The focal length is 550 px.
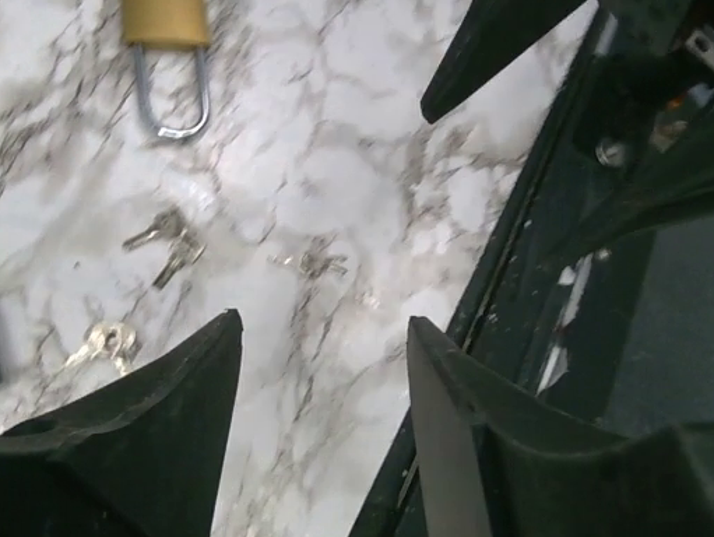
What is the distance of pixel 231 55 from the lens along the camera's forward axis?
1.290 feet

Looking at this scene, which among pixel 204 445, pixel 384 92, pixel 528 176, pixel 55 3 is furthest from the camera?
pixel 528 176

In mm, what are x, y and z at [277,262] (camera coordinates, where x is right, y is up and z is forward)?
(-54, 4, 372)

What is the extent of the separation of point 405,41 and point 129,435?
438 millimetres

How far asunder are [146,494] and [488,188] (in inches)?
15.96

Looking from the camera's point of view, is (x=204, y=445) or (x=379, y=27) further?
(x=379, y=27)

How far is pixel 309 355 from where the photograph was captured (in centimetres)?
36.6

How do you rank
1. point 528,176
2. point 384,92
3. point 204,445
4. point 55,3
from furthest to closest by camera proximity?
point 528,176 > point 384,92 > point 55,3 > point 204,445

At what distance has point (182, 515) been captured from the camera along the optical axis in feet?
0.305

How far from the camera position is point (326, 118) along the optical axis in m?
0.409

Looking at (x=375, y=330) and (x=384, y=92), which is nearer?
(x=375, y=330)

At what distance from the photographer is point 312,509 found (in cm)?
34.5

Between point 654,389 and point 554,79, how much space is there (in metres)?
0.285

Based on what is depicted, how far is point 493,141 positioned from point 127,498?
1.431ft

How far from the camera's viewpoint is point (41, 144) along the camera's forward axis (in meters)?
0.336

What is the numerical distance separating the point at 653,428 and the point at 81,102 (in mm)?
494

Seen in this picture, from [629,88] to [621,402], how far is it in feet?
0.946

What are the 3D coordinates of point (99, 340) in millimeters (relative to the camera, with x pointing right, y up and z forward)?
(-154, -43, 324)

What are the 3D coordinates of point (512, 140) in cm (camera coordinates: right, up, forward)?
(13.2, 10.9, 46.6)

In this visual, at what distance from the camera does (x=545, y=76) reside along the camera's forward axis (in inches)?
19.52

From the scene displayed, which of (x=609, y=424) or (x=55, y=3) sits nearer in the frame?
(x=55, y=3)

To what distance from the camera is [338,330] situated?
14.83 inches

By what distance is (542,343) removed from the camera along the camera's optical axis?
0.431 meters
